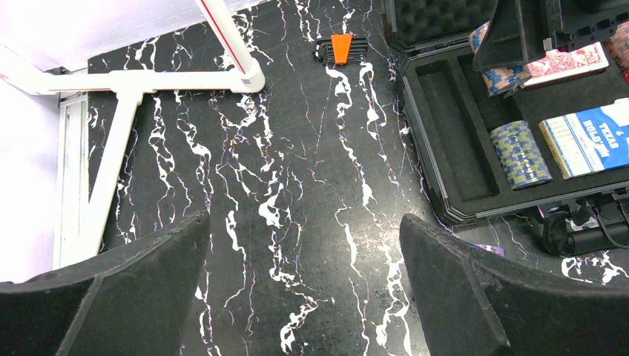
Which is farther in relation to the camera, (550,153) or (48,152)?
(48,152)

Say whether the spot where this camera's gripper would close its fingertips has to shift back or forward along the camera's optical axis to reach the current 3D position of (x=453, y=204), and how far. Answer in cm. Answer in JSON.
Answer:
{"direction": "forward", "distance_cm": 18.4}

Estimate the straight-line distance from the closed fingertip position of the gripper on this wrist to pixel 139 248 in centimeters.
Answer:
7.2

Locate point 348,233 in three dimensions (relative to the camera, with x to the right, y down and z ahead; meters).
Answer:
(0.048, 0.064, 0.391)

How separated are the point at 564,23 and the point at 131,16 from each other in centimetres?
55.9

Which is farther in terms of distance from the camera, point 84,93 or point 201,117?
point 84,93

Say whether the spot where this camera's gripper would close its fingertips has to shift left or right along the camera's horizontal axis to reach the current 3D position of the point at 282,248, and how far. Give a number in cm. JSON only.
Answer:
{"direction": "left", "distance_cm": 3.0}

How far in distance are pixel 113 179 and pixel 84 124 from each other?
5.45 inches

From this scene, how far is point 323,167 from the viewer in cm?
42.2

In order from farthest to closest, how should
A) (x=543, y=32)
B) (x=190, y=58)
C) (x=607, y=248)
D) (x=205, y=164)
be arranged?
(x=190, y=58), (x=205, y=164), (x=607, y=248), (x=543, y=32)

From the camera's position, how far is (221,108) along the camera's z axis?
0.473m

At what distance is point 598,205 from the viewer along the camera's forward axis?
0.331m

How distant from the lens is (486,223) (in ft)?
1.219

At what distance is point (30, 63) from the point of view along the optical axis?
529 millimetres

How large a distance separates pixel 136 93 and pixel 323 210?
0.331 meters

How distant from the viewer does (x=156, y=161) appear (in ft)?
1.516

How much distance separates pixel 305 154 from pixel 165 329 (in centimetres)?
33.9

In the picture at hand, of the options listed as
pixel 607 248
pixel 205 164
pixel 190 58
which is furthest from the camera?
pixel 190 58

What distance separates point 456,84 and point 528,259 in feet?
0.703

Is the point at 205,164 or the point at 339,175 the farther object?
the point at 205,164

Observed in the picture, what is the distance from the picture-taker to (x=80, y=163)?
1.648 ft

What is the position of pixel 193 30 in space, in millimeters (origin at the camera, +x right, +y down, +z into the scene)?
(-191, -250, 528)

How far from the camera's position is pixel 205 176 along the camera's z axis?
0.443 m

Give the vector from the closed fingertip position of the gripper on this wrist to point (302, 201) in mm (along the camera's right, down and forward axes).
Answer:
(-6, 8, 263)

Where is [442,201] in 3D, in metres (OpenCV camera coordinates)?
(0.143, 0.022, 0.342)

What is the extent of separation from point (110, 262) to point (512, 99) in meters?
0.410

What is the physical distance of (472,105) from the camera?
1.184 ft
